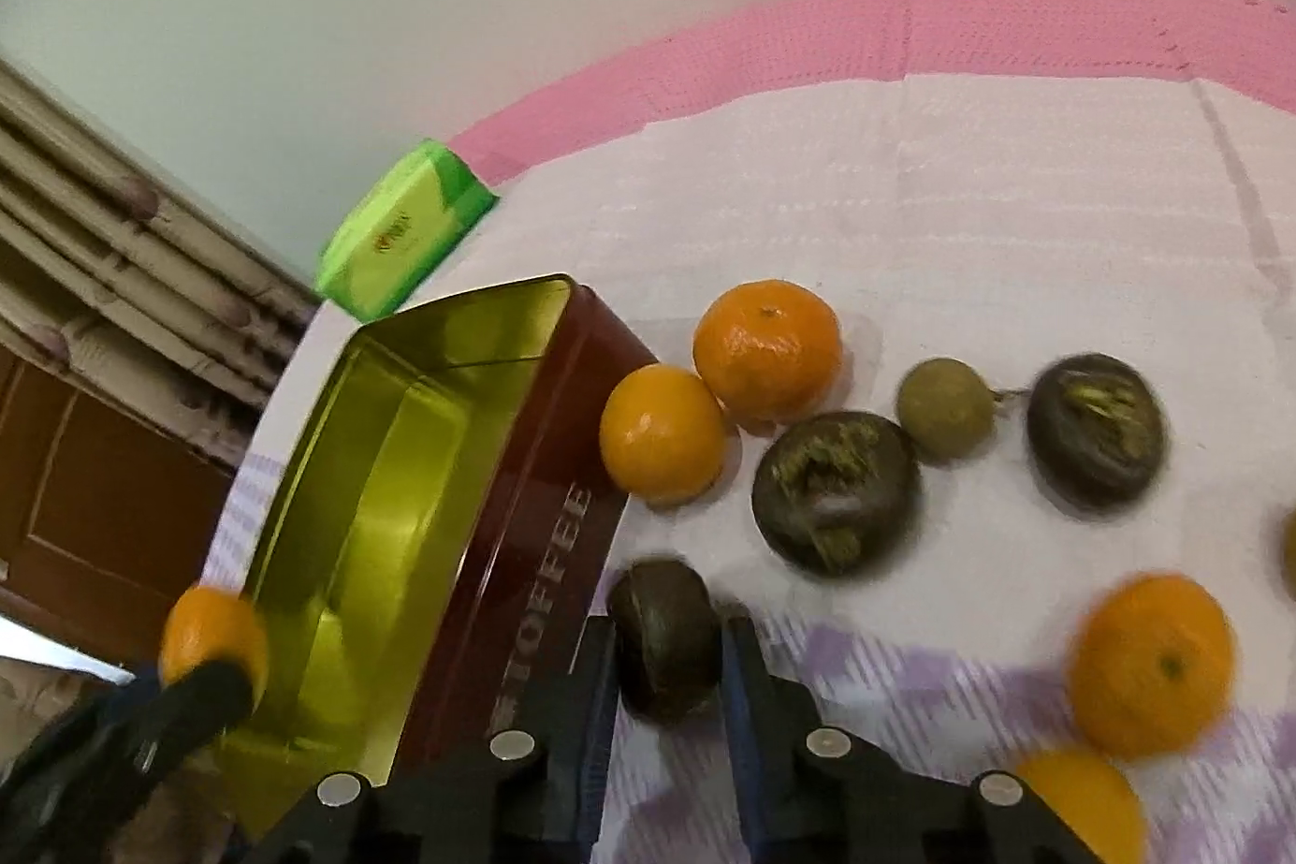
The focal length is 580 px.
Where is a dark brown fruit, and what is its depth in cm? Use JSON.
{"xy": [836, 495], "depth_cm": 11.6}
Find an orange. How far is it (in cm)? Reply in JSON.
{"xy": [767, 347], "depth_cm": 13.5}
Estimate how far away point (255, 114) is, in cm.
53.3
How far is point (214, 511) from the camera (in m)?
1.019
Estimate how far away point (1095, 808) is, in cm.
6.3
